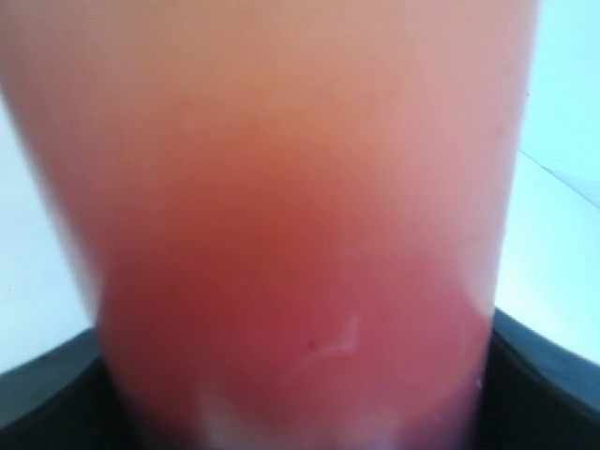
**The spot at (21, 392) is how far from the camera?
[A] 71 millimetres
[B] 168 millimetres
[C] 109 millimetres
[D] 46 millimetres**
[A]

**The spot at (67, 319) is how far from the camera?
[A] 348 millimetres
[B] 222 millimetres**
[A]

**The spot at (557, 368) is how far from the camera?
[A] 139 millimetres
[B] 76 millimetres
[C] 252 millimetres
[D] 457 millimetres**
[B]

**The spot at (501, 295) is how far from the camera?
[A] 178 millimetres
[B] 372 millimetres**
[B]

